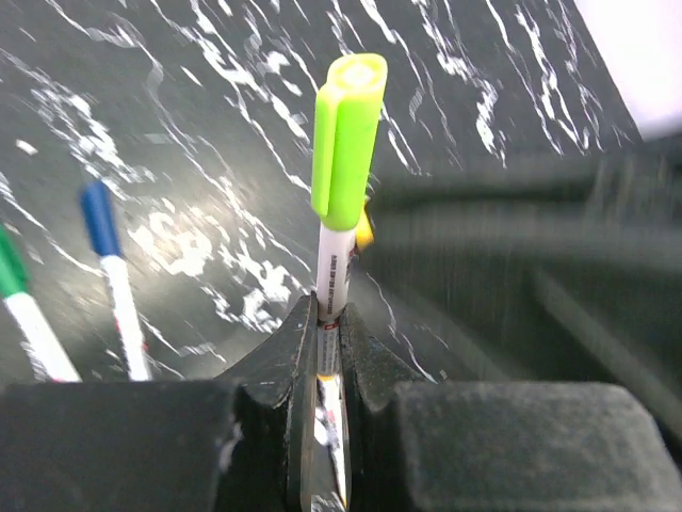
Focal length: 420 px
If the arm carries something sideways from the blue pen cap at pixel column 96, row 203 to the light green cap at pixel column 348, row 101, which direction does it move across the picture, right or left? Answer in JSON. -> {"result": "right"}
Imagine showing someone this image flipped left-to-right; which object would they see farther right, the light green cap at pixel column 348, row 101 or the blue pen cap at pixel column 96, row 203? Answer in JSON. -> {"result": "the blue pen cap"}
